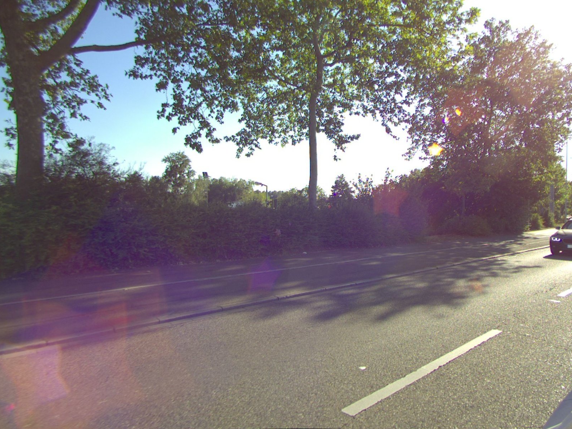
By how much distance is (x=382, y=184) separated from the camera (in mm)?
17262

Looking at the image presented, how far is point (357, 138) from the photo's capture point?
58.2 feet

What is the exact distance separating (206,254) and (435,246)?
9.93 meters

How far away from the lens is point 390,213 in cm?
1602

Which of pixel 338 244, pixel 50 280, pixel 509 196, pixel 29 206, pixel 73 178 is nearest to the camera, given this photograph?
pixel 50 280

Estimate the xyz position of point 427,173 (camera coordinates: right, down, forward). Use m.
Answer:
(12.81, -3.52, 31.44)

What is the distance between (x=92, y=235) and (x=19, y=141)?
113 inches

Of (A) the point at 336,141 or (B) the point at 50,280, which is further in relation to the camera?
(A) the point at 336,141

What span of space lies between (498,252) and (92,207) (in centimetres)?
1403

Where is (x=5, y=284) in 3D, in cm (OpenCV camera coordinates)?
(-525, 126, 691)

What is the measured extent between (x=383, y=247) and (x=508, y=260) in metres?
4.42

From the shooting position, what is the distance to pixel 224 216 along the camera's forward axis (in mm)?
10811

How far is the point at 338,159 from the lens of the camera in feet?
58.5

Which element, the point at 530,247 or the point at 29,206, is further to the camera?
the point at 530,247

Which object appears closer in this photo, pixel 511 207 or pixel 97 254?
pixel 97 254

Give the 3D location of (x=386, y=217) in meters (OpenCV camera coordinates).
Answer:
(4.48, 0.12, 15.61)

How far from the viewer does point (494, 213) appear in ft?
83.1

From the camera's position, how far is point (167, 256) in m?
9.29

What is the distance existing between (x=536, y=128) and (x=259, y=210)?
19.9m

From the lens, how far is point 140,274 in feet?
26.2

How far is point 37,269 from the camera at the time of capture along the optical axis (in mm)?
7582

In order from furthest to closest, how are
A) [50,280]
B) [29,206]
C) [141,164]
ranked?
[141,164] > [29,206] > [50,280]

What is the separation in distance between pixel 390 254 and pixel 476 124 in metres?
14.6
